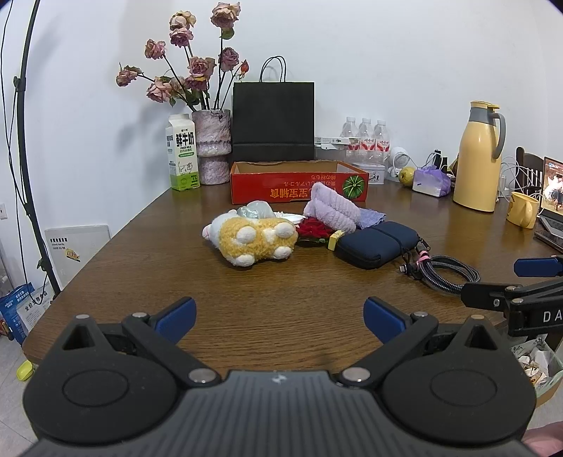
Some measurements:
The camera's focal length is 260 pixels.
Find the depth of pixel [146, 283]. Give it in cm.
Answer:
~29.3 centimetres.
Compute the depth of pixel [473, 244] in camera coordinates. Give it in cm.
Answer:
~38.9 centimetres.
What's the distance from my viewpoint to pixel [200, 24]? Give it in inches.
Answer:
~26.9 inches.
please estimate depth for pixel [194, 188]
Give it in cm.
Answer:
~77.9 centimetres.
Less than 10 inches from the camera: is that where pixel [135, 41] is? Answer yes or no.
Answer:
No.
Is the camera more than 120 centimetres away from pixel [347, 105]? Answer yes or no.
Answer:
No.
